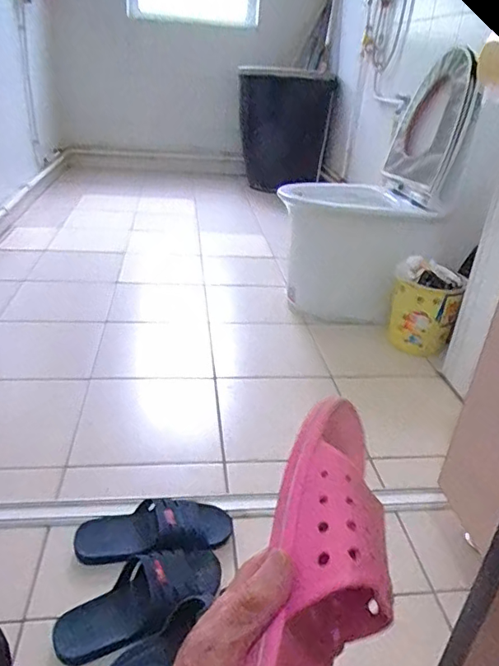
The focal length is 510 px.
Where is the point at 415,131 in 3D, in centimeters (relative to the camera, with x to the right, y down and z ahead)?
(52.6, -63.8, 163.1)

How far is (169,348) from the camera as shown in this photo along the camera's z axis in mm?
1818

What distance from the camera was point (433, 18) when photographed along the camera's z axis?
1.986 meters

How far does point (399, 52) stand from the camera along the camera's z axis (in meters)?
2.186

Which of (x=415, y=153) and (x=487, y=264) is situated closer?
(x=487, y=264)

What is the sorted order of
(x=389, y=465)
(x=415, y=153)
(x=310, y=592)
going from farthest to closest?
1. (x=415, y=153)
2. (x=389, y=465)
3. (x=310, y=592)

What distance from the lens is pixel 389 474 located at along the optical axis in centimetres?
114.0

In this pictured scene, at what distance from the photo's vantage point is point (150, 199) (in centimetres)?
272.4

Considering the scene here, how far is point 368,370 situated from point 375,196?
565 millimetres

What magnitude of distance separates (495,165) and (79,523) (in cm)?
140.9

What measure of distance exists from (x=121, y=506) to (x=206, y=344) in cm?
93.8

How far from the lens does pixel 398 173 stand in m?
1.696

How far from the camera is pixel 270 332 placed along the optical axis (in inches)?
72.97

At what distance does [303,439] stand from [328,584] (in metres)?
0.092

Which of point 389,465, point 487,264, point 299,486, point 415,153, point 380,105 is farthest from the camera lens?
point 380,105

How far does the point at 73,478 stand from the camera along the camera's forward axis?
1081 mm

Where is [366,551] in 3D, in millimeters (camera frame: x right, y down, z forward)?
(69, 128, 302)

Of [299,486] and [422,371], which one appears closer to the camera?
[299,486]

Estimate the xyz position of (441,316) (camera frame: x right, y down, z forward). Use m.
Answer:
(0.565, -0.047, 1.511)

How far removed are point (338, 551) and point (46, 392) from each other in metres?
1.210

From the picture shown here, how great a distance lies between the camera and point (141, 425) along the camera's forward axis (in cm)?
144.0

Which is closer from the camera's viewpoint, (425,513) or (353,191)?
(425,513)

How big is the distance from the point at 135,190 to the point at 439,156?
5.818ft
